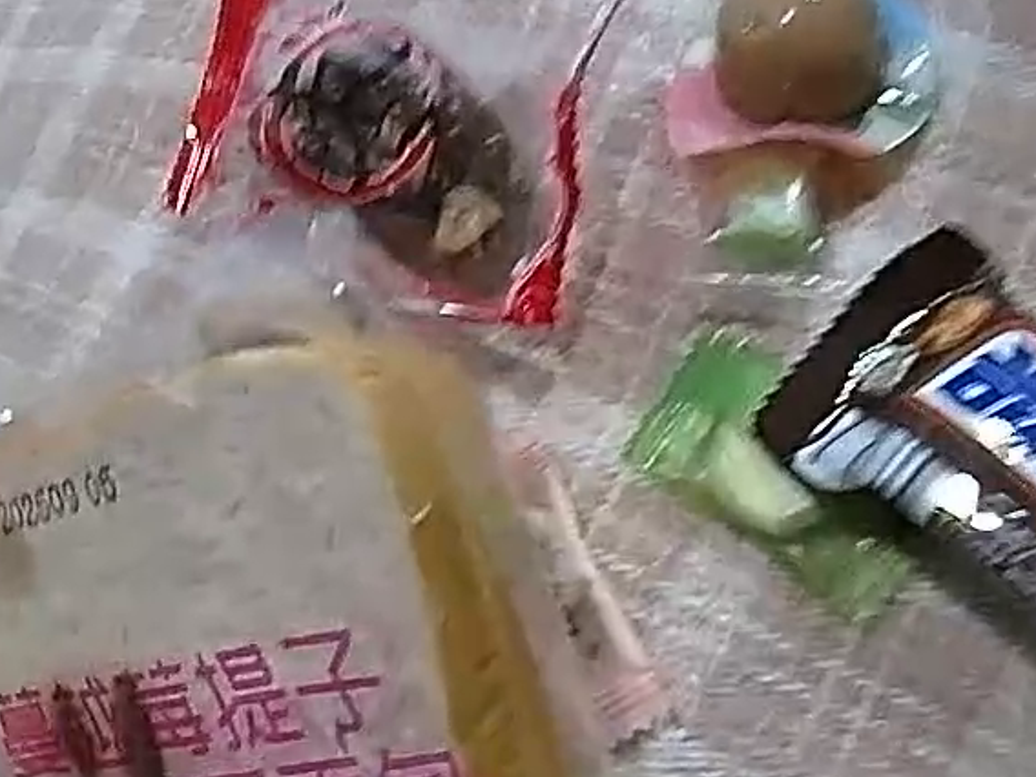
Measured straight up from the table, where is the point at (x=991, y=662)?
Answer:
0.0 centimetres
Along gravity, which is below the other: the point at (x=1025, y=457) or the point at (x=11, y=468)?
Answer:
the point at (x=1025, y=457)
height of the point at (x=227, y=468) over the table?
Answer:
5.9 centimetres
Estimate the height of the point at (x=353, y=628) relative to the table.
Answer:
5.1 centimetres
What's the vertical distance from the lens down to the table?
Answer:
15.2 centimetres
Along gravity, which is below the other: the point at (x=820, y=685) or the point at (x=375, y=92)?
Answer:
the point at (x=820, y=685)
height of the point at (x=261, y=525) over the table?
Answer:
5.7 centimetres
